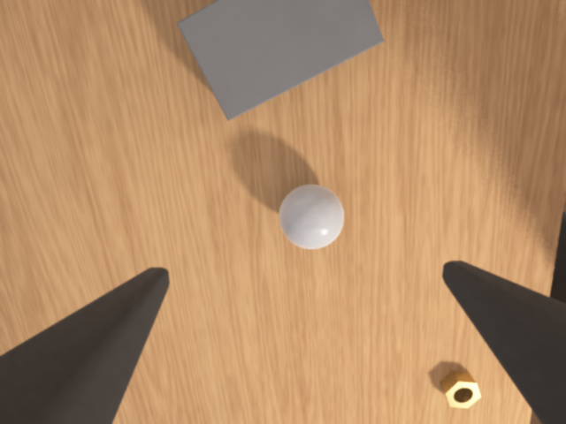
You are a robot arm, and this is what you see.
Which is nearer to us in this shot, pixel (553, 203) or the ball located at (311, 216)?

the ball located at (311, 216)

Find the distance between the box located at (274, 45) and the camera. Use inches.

8.8 inches

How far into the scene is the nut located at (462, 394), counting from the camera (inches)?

13.7 inches

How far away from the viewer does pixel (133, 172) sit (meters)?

0.283 meters

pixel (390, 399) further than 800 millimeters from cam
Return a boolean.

false

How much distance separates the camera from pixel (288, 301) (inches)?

12.6 inches

